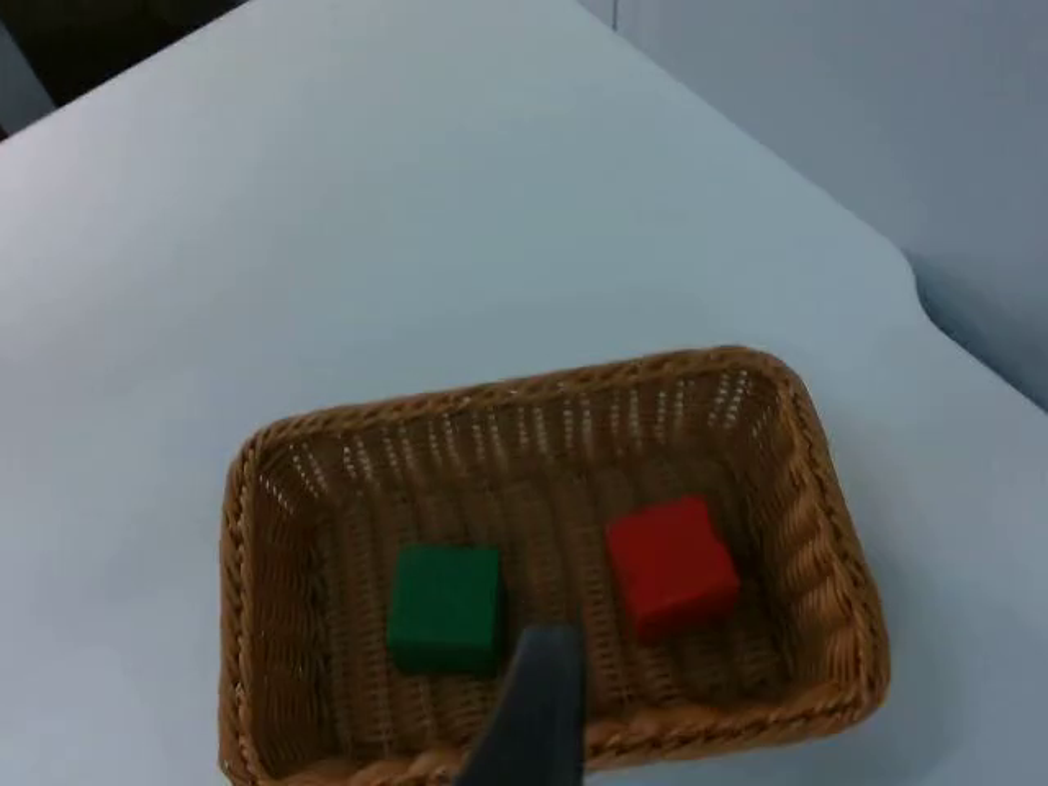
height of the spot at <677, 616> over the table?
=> It's 0.048 metres up.
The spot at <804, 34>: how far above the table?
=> It's 0.097 metres up.
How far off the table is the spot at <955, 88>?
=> Its height is 0.124 metres.
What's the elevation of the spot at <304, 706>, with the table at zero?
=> It's 0.029 metres up.
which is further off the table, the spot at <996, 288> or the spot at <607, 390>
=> The spot at <607, 390> is higher.
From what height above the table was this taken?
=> The camera is at 0.501 metres.
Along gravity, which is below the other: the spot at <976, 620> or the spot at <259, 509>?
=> It's the spot at <976, 620>.
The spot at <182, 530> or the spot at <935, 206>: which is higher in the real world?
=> The spot at <935, 206> is higher.
